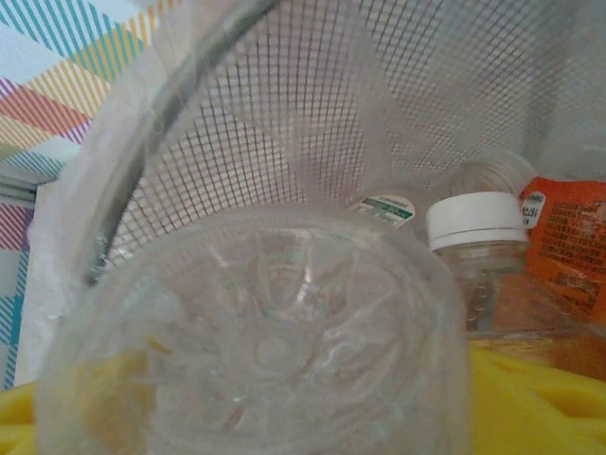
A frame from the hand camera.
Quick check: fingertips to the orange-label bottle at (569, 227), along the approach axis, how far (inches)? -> About 2.2 in.
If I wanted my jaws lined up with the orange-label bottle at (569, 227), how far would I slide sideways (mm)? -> 99 mm to the right, roughly.
